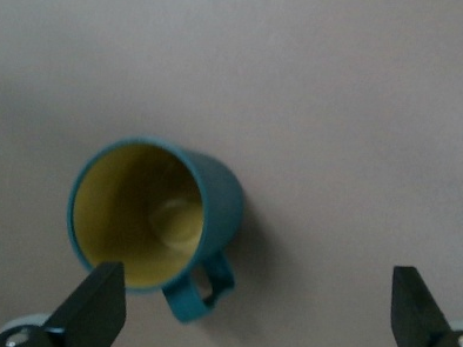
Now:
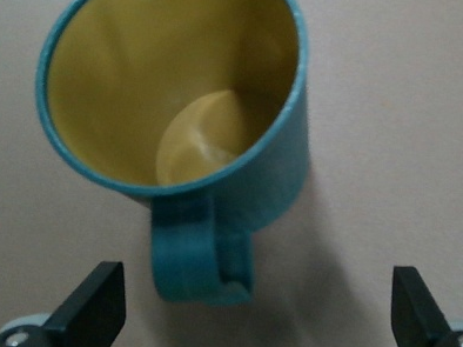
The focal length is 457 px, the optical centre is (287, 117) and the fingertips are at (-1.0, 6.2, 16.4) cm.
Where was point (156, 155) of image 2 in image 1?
[148, 219]
